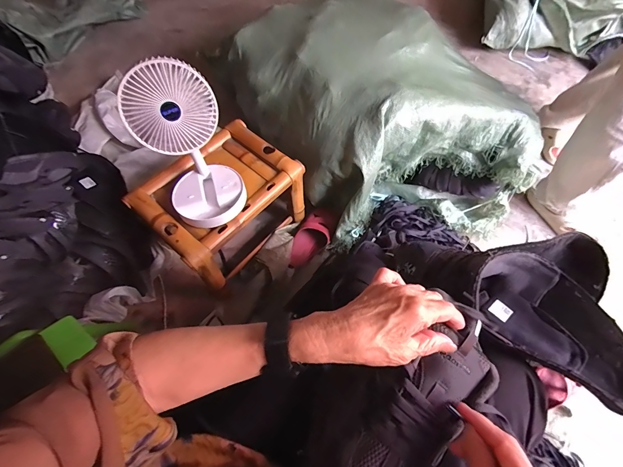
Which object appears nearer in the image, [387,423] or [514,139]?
[387,423]

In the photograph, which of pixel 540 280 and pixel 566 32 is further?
pixel 566 32

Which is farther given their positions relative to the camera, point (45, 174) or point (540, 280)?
point (45, 174)

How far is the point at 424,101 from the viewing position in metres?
0.767

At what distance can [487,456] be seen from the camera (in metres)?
0.266

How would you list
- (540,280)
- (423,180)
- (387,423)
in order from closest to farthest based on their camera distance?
(387,423) < (540,280) < (423,180)

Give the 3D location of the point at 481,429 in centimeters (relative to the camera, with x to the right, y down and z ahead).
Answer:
(14.4, 16.6, 27.2)

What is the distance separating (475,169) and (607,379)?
61.8 cm

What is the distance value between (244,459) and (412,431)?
0.608 feet

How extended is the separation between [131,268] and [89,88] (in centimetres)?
114.7

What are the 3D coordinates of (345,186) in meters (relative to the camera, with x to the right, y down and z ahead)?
(0.098, -0.138, 0.940)

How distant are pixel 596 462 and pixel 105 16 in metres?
2.473

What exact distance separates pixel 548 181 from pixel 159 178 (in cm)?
113.1

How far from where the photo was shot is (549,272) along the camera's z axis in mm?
463

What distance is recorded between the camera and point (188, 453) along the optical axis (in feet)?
1.154

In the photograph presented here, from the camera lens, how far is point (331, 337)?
0.896 ft

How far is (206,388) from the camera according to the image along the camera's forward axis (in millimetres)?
284

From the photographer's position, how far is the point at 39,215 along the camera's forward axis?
0.614 meters

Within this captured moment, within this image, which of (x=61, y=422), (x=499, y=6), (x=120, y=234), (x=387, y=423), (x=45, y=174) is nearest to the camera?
(x=61, y=422)

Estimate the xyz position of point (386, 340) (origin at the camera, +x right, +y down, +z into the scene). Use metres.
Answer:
(0.063, 0.091, 0.272)

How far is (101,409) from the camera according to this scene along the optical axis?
0.248m

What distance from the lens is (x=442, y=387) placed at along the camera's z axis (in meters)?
0.306

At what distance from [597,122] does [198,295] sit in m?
1.156
